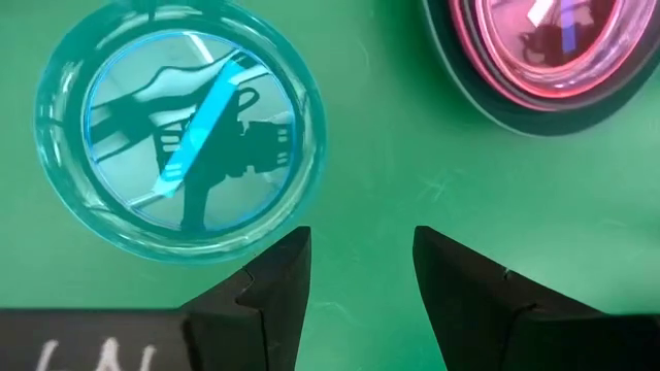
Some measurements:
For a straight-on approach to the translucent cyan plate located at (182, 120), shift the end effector 10.0 centimeters to the left and 2.6 centimeters up.
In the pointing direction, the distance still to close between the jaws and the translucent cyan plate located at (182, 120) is 10.3 centimeters.
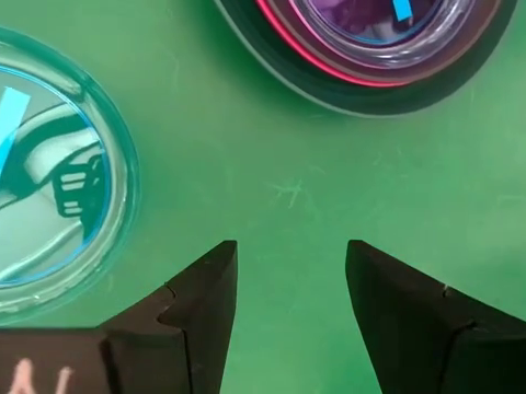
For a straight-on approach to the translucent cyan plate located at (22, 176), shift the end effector 14.3 centimeters to the left and 0.1 centimeters up.
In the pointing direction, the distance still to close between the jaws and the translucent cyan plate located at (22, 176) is 9.2 centimeters.
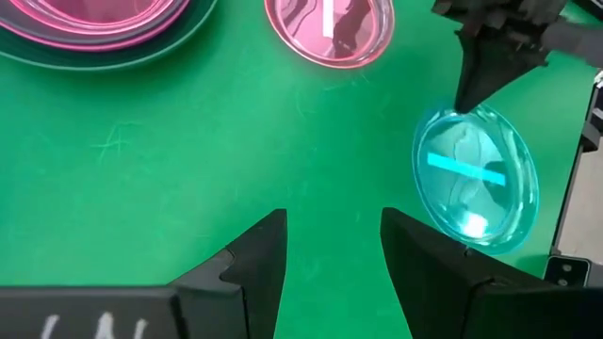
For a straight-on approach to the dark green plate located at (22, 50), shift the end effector 24.0 centimeters to the left and 6.5 centimeters up.
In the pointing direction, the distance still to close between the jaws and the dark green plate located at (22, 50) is 16.8 centimeters.
